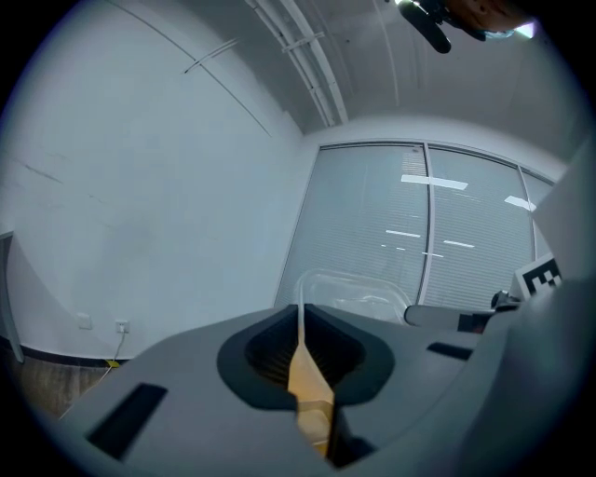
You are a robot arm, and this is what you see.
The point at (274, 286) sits 1202 mm from the camera.
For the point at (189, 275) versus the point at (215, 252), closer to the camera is the point at (189, 275).
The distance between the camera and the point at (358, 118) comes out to 1252 mm.
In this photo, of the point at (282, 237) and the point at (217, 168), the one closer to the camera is the point at (217, 168).
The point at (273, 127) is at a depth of 1119 mm.
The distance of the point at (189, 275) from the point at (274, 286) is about 688 mm.
